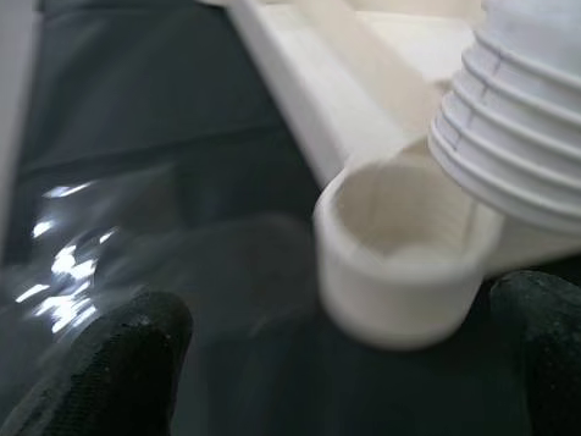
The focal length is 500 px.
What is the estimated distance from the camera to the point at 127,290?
20.5 centimetres

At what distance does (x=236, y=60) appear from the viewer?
346 mm

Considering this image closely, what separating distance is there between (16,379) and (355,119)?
194mm

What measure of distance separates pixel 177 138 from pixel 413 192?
0.484 feet

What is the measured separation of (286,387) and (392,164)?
87 mm

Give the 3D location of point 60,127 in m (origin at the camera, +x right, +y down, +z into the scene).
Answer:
(-0.135, -0.053, 0.301)

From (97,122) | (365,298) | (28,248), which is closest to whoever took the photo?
(365,298)

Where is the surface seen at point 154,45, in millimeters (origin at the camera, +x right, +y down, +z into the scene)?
(-98, -124, 372)

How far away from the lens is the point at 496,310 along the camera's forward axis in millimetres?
95

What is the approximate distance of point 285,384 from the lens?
0.167 meters

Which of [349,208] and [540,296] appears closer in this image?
[540,296]

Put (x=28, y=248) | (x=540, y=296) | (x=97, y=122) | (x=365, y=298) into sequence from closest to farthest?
(x=540, y=296)
(x=365, y=298)
(x=28, y=248)
(x=97, y=122)

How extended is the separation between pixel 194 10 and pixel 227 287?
299 millimetres

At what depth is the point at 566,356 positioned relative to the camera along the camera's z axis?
71 mm

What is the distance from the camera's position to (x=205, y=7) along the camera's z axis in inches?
16.52

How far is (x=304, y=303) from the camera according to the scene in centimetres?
19.1

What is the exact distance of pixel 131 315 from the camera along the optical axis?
0.083 m

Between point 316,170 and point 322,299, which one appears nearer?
point 322,299

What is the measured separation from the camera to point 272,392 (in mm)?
165

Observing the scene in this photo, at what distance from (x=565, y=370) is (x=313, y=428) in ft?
0.333

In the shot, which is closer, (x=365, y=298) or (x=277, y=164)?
(x=365, y=298)

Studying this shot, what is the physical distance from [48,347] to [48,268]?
1.71 inches

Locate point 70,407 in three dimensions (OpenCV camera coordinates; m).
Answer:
(-0.028, 0.024, 0.063)
